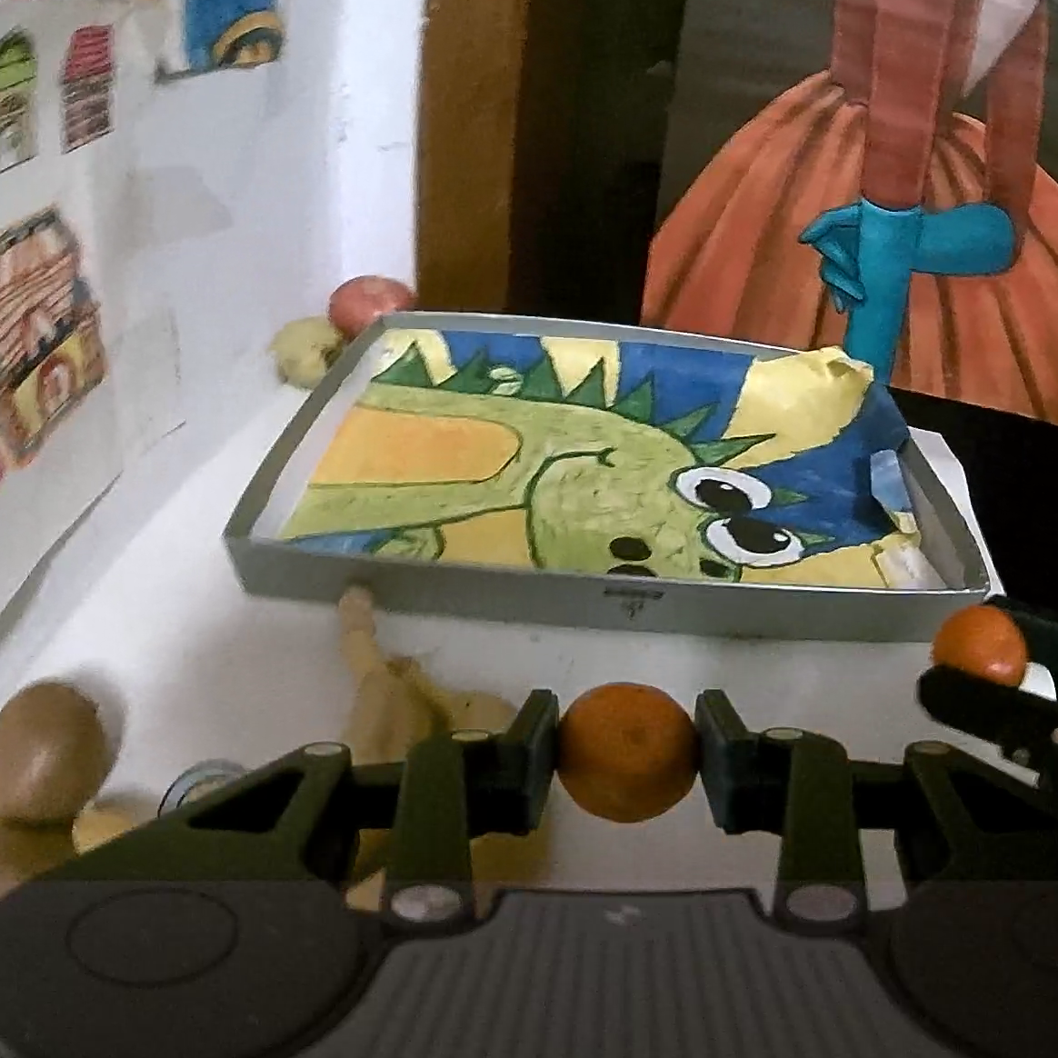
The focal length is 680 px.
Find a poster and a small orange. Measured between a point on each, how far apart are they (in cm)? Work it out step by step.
Poster: pixel (928, 120), depth ~ 55.0 cm
Small orange: pixel (625, 740), depth ~ 14.3 cm
Gap across the image ~ 58.1 cm
Depth gap = 55.0 - 14.3 = 40.7 cm
Straight-line distance = sqrt(gap across the image**2 + depth gap**2) = sqrt(58.1**2 + 40.7**2) = 70.9 cm
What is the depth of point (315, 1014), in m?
0.039
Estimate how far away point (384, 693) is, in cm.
22.8
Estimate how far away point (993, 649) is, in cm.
16.7
